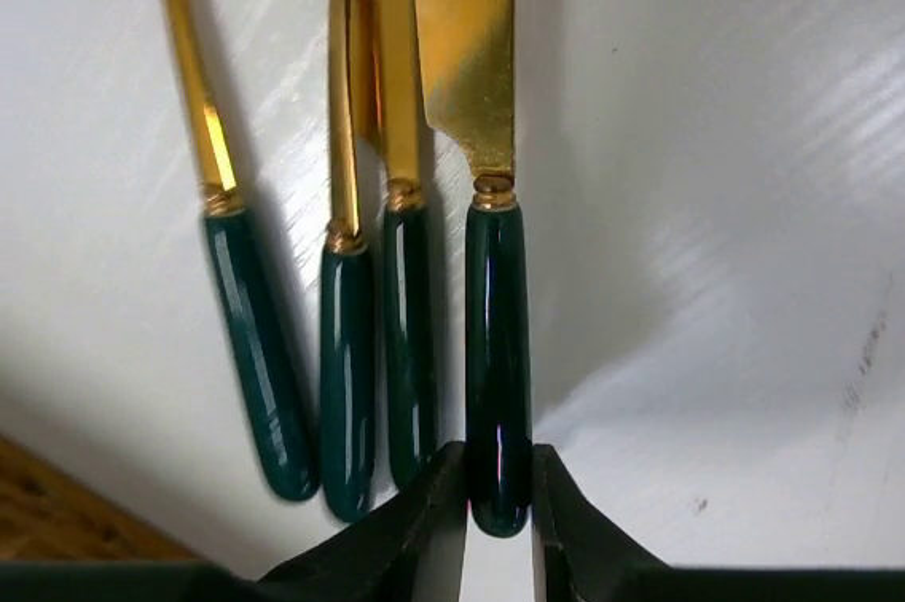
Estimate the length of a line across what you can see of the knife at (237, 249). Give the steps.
True size ≈ 1.0 cm
Endpoints: (211, 256), (260, 243)
Size in pixels = sqrt((260 - 211)^2 + (256 - 243)^2) = 51 px
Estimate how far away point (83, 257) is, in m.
0.144
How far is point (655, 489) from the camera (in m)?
0.168
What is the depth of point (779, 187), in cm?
11.9
